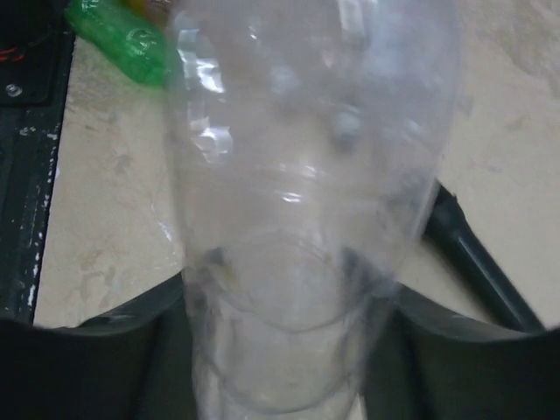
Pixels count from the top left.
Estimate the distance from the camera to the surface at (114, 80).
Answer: 39.4 cm.
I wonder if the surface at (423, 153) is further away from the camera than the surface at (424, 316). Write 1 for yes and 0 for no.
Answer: 1
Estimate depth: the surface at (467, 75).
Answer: 40.6 cm.
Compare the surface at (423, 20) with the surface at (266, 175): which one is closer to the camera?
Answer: The surface at (266, 175).
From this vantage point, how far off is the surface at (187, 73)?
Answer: 37.3 cm.
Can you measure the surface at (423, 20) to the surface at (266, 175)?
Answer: 27.8 cm.
